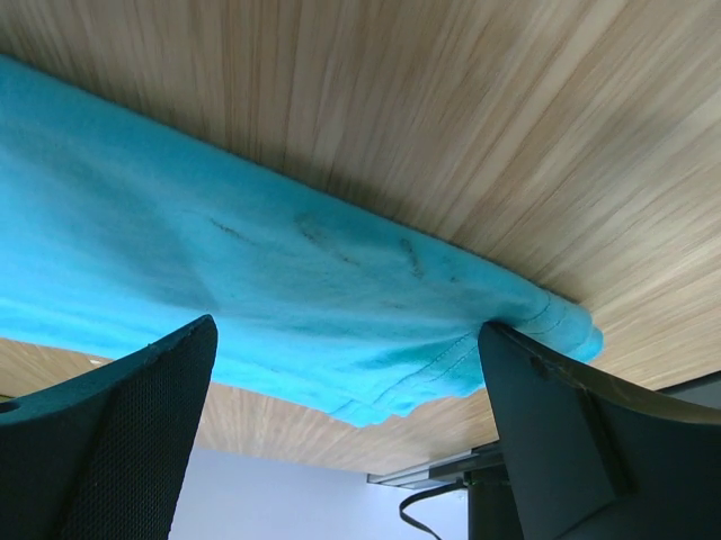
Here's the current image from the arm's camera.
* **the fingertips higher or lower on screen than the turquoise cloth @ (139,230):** lower
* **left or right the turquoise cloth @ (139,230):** left
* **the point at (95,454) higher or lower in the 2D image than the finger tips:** lower
